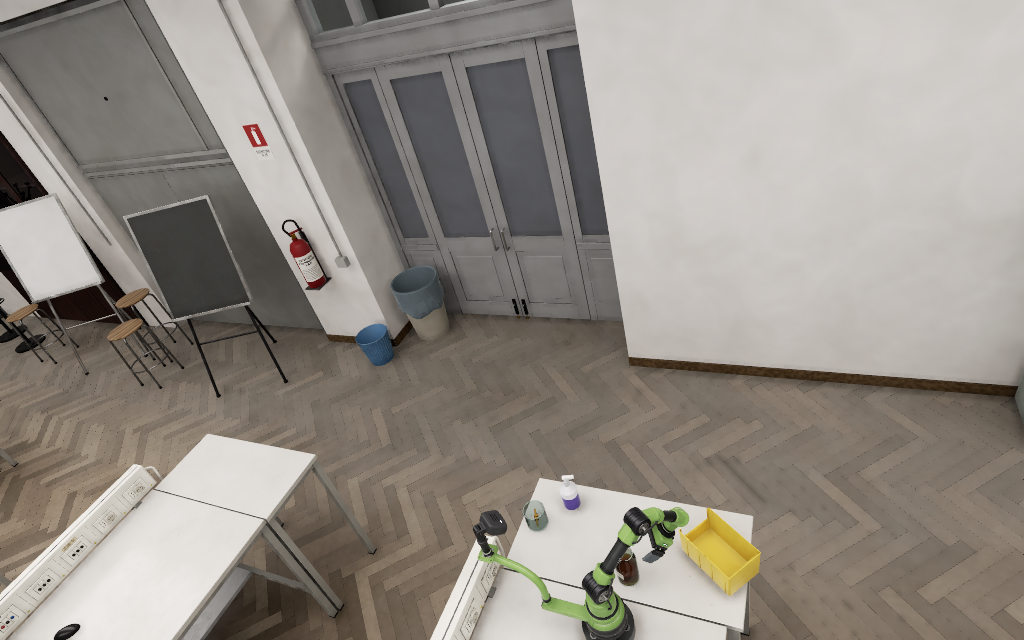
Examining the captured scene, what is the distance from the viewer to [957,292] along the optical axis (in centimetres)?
311.3

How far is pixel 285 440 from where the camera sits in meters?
4.59

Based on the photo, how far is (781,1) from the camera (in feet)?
8.51

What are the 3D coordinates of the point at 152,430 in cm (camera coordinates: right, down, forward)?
(-316.8, 97.4, 511.8)

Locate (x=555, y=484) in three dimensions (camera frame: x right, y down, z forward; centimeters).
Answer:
(19.0, 71.8, 253.4)

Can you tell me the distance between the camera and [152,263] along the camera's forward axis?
15.705ft

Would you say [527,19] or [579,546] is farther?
[527,19]

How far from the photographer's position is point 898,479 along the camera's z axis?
10.270 feet

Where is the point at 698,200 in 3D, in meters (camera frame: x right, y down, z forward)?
(1.068, -0.684, 3.326)

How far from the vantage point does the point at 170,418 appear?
204.65 inches

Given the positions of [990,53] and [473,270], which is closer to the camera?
[990,53]

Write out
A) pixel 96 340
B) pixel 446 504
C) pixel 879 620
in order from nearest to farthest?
pixel 879 620 < pixel 446 504 < pixel 96 340

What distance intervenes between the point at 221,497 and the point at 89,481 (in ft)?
8.90

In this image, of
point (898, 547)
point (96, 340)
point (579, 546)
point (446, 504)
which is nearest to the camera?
point (579, 546)

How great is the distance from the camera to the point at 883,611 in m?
2.65

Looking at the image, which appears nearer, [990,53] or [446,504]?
[990,53]

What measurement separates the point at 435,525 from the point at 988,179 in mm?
3449

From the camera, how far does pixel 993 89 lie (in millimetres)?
2513

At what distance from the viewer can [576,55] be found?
3579 millimetres

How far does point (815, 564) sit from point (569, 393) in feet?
6.13

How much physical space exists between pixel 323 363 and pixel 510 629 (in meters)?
3.73

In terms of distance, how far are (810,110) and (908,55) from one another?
42.4 cm

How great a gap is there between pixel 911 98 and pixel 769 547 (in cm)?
226.7
